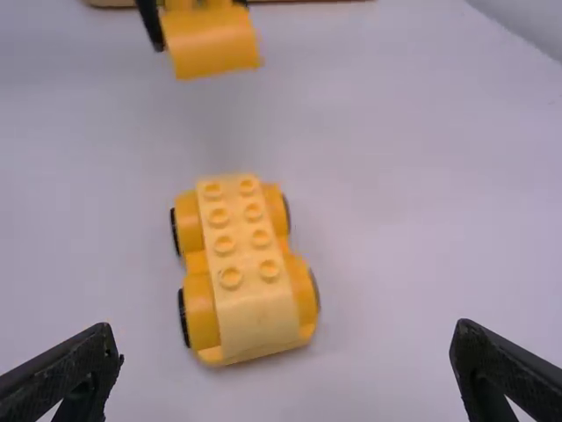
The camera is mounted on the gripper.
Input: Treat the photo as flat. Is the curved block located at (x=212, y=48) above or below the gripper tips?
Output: above
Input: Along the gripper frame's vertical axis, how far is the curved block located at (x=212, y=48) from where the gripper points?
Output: up by 3 inches
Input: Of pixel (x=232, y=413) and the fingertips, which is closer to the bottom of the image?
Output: pixel (x=232, y=413)
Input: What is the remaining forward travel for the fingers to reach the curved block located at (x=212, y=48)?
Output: 3 inches
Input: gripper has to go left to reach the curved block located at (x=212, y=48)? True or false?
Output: true
